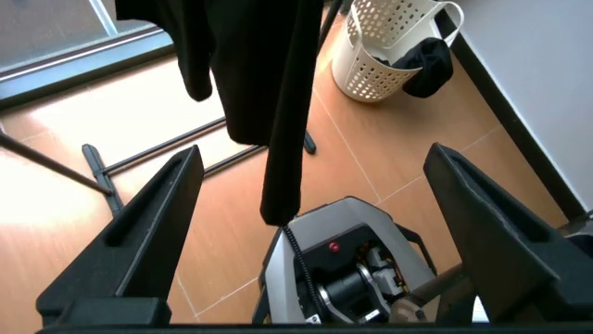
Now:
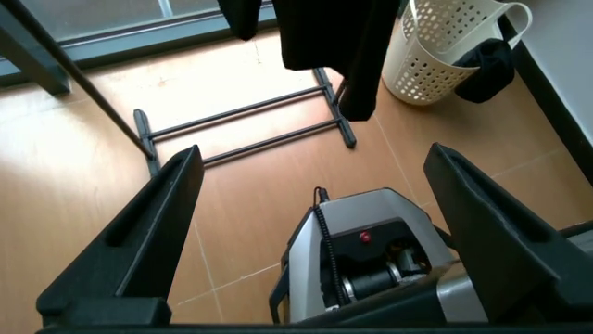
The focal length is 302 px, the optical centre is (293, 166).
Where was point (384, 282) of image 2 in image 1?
[355, 283]
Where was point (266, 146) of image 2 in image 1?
[230, 163]
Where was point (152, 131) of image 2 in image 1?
[106, 165]
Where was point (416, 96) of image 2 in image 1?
[367, 96]
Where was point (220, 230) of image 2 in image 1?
[193, 256]
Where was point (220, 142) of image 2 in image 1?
hidden
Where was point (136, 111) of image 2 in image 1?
[85, 147]
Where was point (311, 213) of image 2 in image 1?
[281, 233]
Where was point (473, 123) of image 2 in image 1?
[422, 113]
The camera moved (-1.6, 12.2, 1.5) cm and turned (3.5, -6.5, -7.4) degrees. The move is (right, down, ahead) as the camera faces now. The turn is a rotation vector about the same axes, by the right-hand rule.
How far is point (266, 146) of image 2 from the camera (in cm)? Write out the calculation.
In image 1: (230, 163)
Lens distortion: small
Without the rotation = (230, 163) rotated by (-3.5, 6.5, 7.4) degrees = (265, 176)
Parallax in y = 176 - 146 = 30 px
Pixels from centre = 176 - 166 = 10 px
Depth = (focal length × move down - pixels from centre × move ahead) / parallax = (302 × 12.2 - 10 × 1.5) / 30 = (3684.4 - 15) / 30 = 3669.4 / 30 = 122.3 cm
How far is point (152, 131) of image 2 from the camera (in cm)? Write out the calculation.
In image 1: (106, 165)
Lens distortion: small
Without the rotation = (106, 165) rotated by (-3.5, 6.5, 7.4) degrees = (151, 162)
Parallax in y = 162 - 131 = 31 px
Pixels from centre = 162 - 166 = -4 px
Depth = (focal length × move down - pixels from centre × move ahead) / parallax = (302 × 12.2 - (-4) × 1.5) / 31 = (3684.4 - (-6)) / 31 = 3690.4 / 31 = 119.0 cm
